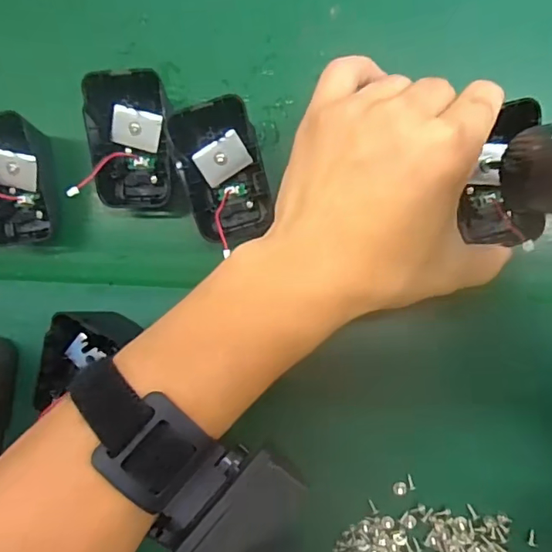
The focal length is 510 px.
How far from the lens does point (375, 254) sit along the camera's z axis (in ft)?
0.671

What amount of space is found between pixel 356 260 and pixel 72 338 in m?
0.165

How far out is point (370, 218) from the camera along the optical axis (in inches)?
7.93

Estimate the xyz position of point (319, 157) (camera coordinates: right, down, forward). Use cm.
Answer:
(1.8, -4.9, 21.8)

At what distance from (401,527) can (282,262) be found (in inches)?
6.83

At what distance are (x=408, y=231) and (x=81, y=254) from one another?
20.6 cm

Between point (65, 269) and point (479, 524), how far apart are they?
281mm

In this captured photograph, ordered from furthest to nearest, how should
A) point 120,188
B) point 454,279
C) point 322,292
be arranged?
point 120,188, point 454,279, point 322,292

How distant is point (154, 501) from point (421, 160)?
6.30 inches

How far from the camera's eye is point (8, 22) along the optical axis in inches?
34.55

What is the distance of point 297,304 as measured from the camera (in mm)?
202

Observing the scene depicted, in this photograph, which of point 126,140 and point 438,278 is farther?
point 126,140

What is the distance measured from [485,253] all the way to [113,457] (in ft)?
0.624

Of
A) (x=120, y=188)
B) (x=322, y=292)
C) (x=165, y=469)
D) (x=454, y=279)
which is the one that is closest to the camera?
(x=165, y=469)

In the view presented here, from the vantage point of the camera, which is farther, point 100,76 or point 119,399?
point 100,76

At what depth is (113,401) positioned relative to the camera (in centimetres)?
18.8

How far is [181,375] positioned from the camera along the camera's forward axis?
0.191 metres

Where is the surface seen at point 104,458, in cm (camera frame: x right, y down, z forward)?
(-6.1, 6.5, 17.7)

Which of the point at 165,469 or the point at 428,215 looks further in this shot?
the point at 428,215

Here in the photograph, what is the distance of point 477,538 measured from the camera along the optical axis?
271 millimetres

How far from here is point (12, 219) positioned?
0.303 metres

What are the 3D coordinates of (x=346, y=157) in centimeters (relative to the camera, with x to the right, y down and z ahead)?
(2.8, -4.7, 21.0)

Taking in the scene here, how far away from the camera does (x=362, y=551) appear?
27.8cm
